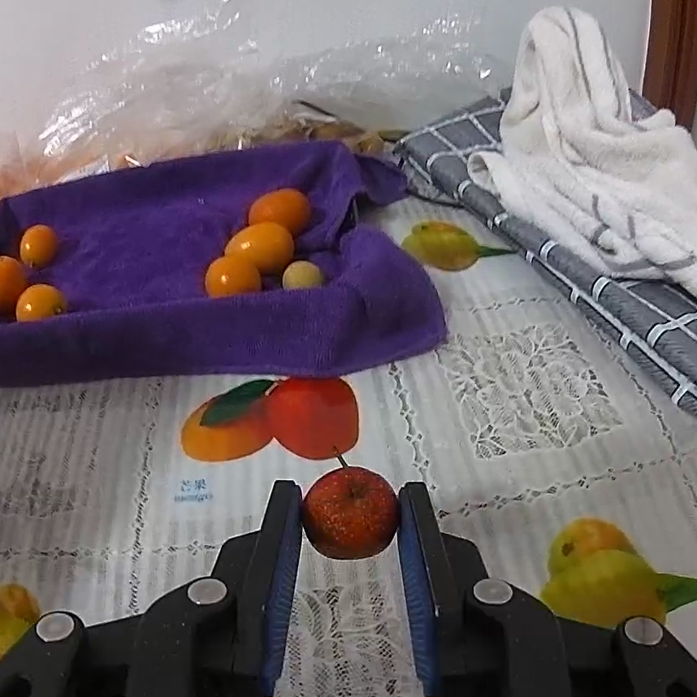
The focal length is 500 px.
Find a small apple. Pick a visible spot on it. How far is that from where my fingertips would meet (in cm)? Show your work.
Where the fingertips would meet: pixel (353, 507), depth: about 12.9 cm
Small apple: pixel (349, 513), depth: about 10.9 cm
Ahead = object depth - fingertip depth = 10.9 - 12.9 = -2.0 cm
Right of the fingertips: about -0.1 cm
Down from the fingertips: about -0.4 cm
Straight-line distance = sqrt(ahead^2 + right^2 + down^2) = sqrt((-2.0)^2 + (-0.1)^2 + (-0.4)^2) = 2.0 cm
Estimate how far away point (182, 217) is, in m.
0.365
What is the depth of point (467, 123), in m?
0.375
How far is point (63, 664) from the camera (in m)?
0.056
